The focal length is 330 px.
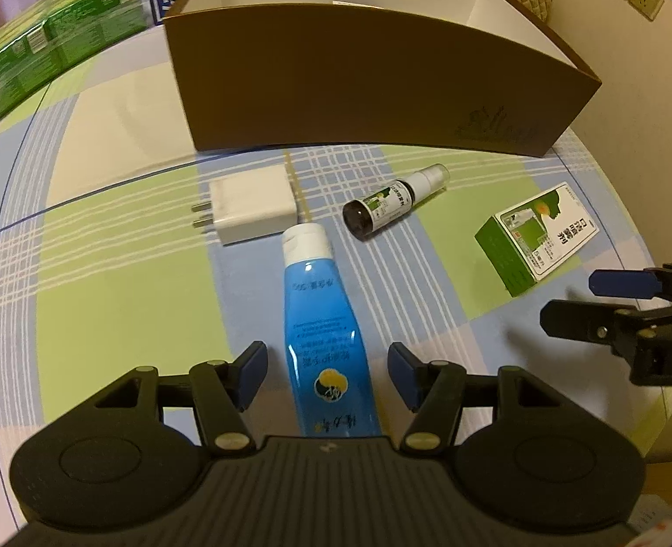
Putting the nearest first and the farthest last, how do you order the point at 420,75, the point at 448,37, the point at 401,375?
the point at 401,375 → the point at 448,37 → the point at 420,75

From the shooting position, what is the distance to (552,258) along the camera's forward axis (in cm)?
19.3

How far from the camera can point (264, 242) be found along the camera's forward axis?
205 mm

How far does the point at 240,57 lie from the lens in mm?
156

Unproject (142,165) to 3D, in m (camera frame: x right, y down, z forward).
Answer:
(-0.154, -0.086, 0.217)

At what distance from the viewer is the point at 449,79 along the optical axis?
18.9 centimetres

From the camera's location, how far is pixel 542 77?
181mm

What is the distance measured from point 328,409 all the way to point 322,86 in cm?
18.9

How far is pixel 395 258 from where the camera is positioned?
213mm

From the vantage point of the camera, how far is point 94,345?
0.531 ft

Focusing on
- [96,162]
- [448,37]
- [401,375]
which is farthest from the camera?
[96,162]

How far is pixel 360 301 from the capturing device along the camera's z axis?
0.198 meters

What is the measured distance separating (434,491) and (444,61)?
0.742 ft

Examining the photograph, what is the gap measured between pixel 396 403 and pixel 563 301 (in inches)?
4.21

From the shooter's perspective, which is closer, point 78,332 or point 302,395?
point 302,395

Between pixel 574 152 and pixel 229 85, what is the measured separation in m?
0.388

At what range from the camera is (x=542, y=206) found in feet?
0.695

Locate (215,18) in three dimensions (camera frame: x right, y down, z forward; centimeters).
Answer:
(-6.4, -13.7, 12.6)

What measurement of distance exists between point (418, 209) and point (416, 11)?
0.320m

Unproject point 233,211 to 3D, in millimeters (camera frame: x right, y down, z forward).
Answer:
(-60, -37, 184)

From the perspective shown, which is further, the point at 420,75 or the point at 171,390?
the point at 420,75

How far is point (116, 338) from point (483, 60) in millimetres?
302
